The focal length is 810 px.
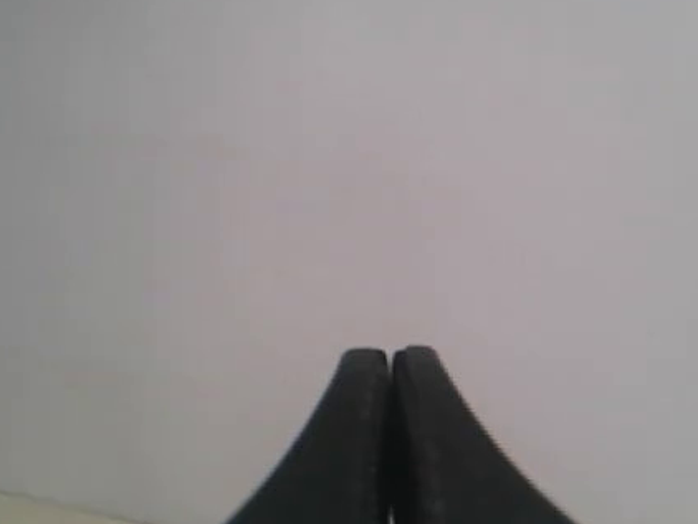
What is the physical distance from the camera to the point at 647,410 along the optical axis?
2.155 feet

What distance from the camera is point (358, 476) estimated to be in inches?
3.33

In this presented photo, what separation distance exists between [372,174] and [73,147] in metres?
0.285

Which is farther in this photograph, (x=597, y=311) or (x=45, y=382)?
(x=45, y=382)

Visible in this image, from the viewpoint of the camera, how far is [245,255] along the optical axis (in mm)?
727

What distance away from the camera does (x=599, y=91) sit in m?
0.603

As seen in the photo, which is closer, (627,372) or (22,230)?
(627,372)

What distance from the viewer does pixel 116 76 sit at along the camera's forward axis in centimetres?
72.2

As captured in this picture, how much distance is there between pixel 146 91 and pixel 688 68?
44.8cm

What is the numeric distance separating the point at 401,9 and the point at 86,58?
0.292 meters

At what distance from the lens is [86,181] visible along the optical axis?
75.7cm

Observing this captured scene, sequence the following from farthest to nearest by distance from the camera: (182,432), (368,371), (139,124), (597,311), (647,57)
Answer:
(182,432) → (139,124) → (597,311) → (647,57) → (368,371)

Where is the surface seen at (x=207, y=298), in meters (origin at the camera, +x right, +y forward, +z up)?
(-0.127, 0.749, -0.032)

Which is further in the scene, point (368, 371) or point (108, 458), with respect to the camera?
point (108, 458)

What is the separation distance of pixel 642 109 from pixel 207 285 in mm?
400

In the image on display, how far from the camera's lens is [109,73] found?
0.723 m

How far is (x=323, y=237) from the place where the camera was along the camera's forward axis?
2.298 feet

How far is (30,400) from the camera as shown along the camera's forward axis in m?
0.834

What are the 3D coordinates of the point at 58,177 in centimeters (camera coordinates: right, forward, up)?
(-26.8, 76.5, 7.9)

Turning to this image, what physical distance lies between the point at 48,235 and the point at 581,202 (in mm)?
489

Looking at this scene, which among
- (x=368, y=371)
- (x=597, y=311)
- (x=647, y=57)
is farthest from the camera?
(x=597, y=311)

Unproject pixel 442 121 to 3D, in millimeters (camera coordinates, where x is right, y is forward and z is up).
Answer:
(75, 645, 113)

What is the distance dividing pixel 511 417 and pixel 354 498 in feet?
2.081
